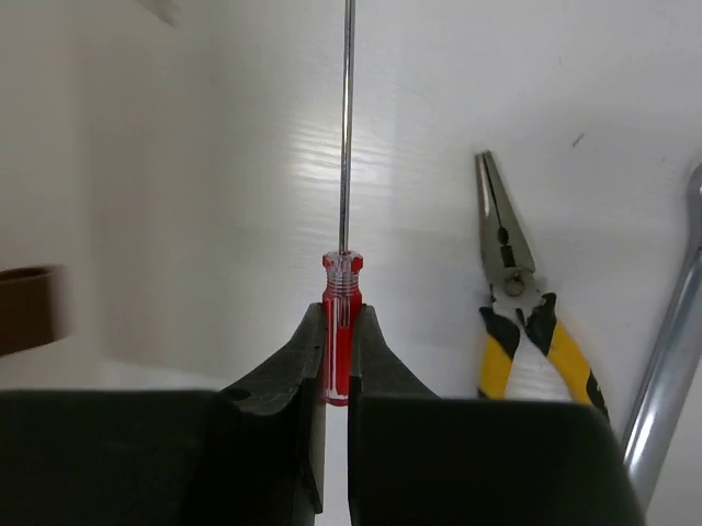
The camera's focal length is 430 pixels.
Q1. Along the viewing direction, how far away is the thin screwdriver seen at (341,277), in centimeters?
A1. 14.7 cm

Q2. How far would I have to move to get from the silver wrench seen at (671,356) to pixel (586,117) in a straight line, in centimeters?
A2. 11.8 cm

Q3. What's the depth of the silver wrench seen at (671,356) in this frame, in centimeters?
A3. 19.8 cm

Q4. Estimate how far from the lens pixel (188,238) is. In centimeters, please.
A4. 22.5 cm

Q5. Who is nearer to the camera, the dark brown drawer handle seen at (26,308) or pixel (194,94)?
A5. The dark brown drawer handle seen at (26,308)

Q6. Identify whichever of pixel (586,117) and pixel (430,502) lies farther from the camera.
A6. Pixel (586,117)

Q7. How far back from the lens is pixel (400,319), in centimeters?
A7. 21.5 cm

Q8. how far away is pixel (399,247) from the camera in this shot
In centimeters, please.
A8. 20.8 cm

